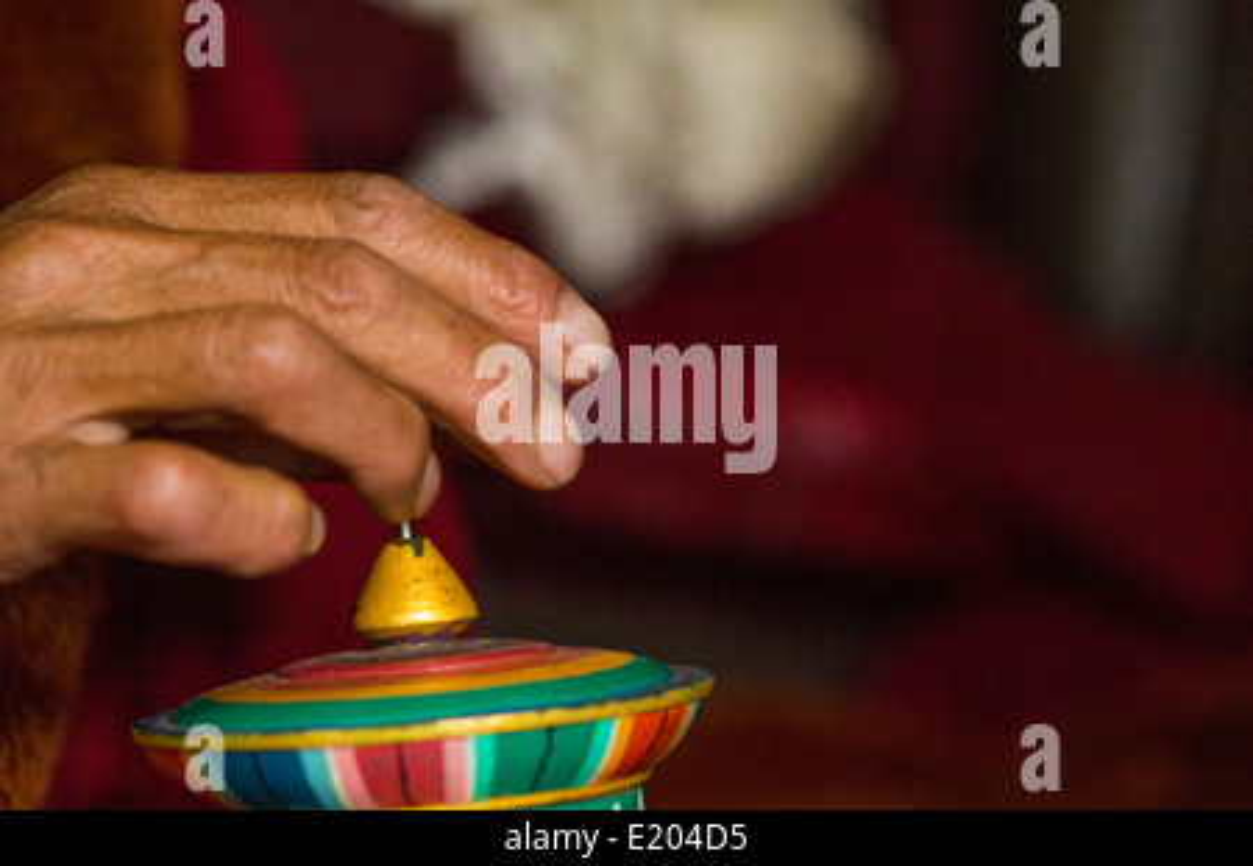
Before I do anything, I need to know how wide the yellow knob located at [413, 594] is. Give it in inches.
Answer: 0.7
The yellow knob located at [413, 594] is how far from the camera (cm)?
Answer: 47.6
